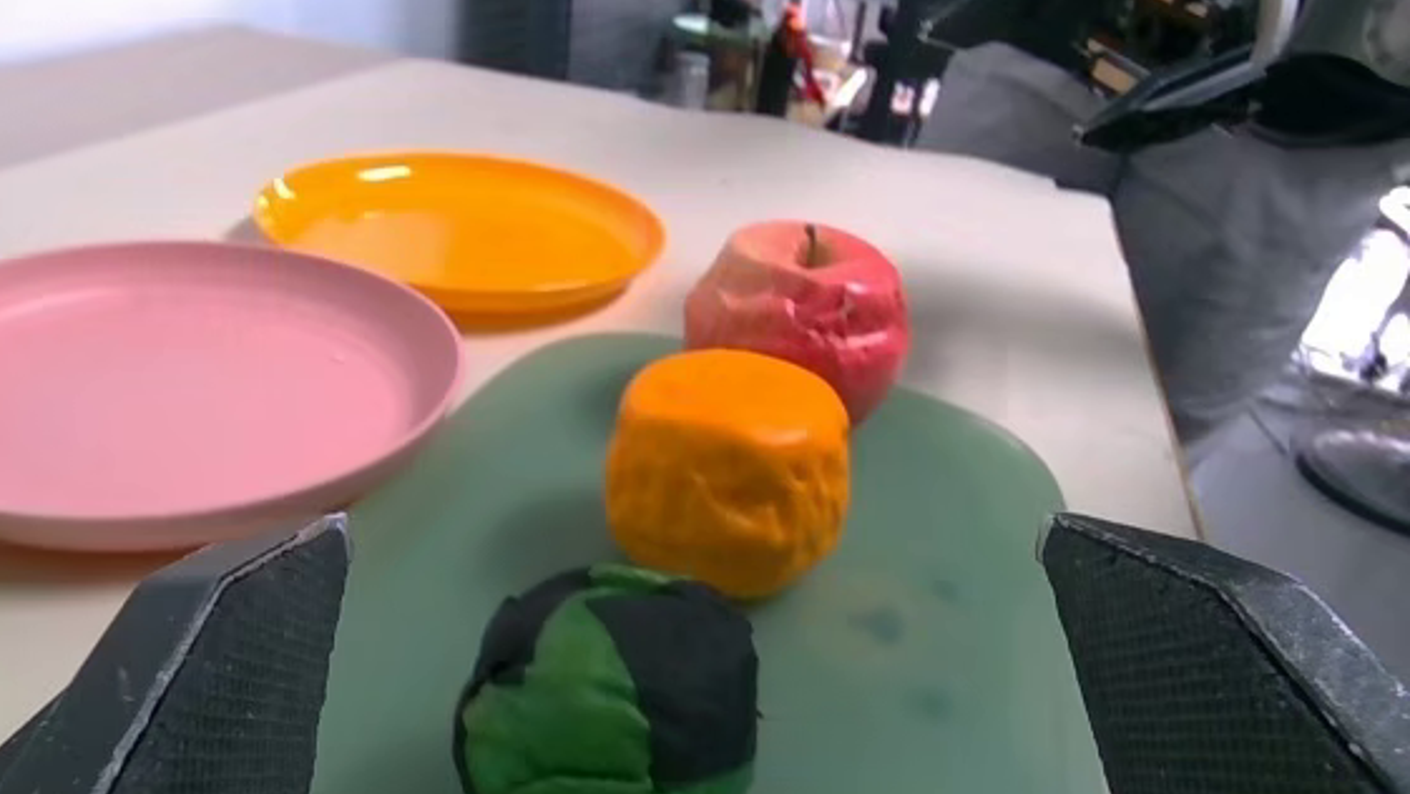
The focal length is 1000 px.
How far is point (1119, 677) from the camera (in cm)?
8.6
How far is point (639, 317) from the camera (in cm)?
44.2
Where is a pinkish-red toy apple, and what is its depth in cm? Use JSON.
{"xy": [803, 295], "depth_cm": 31.4}
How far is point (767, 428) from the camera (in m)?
0.247
